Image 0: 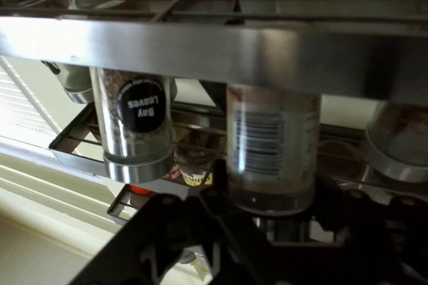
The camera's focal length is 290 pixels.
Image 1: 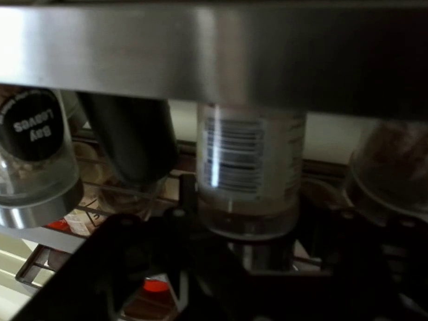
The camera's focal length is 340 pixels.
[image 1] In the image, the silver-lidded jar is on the left.
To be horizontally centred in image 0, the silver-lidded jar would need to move left.
